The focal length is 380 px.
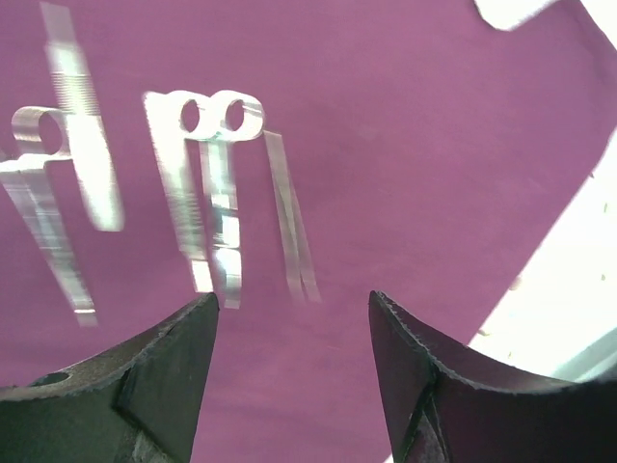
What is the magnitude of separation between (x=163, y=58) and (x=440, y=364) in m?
0.218

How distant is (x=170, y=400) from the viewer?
9.5 cm

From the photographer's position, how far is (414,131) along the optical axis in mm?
272

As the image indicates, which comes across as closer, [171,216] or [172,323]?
[172,323]

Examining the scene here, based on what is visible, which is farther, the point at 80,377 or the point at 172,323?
the point at 172,323

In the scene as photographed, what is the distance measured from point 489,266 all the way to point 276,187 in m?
0.198

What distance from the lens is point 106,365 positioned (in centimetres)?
8.0

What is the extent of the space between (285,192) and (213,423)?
173 millimetres

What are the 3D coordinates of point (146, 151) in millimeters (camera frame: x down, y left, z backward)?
(-49, 99, -220)

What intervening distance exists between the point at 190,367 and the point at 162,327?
0.053 feet

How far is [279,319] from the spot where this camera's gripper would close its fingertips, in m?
0.126

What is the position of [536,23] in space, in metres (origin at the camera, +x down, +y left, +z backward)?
(-0.162, -0.171, -0.286)

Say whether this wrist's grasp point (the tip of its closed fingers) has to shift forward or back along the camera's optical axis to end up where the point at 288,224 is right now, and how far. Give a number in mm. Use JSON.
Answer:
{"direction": "forward", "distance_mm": 108}

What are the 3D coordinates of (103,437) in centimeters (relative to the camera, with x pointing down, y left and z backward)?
(3.5, 3.7, -6.4)

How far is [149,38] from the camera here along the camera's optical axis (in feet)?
0.687

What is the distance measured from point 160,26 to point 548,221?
33.7cm

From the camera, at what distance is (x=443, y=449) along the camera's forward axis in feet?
0.230

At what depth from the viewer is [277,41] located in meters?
0.231

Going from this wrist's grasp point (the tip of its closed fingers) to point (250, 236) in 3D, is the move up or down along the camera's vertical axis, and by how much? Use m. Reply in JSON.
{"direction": "up", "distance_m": 0.023}

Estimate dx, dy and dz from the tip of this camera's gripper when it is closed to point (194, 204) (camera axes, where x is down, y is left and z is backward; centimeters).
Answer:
(-4.3, 6.7, -8.6)

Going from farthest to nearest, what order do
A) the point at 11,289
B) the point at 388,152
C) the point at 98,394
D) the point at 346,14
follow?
the point at 388,152 → the point at 346,14 → the point at 11,289 → the point at 98,394

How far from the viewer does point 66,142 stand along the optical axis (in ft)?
0.678

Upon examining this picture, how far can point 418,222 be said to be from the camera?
0.289 meters

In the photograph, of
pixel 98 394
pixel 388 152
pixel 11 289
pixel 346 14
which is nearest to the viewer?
pixel 98 394

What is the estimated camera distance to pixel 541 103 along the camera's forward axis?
303 mm

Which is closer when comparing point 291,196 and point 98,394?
point 98,394

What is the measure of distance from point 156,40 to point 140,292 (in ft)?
0.490
